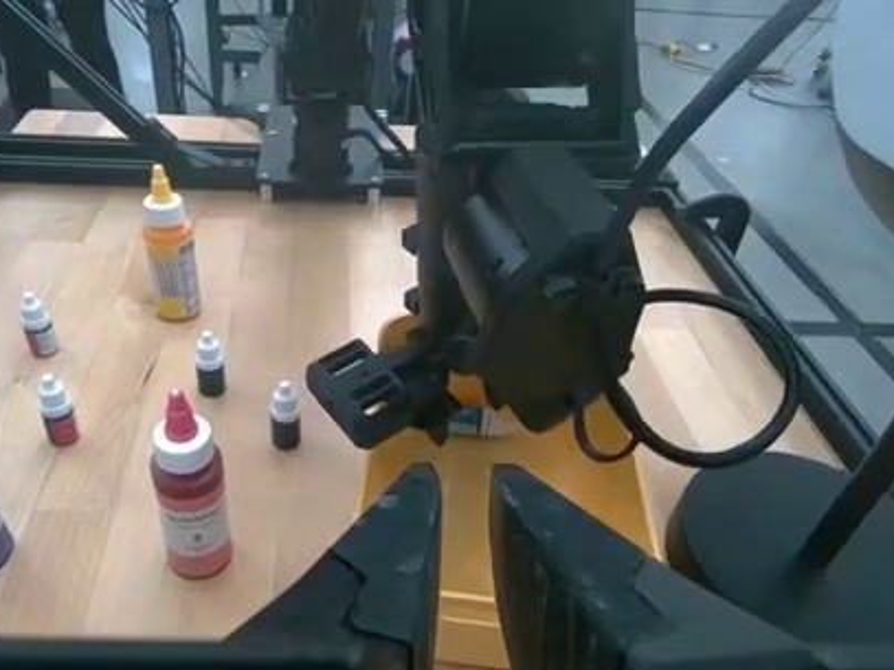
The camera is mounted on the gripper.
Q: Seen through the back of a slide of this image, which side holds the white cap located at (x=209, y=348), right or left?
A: right
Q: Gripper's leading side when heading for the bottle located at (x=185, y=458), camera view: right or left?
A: left
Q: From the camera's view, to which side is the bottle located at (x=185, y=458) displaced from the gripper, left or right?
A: left
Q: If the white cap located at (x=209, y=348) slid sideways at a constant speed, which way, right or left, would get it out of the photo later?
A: right
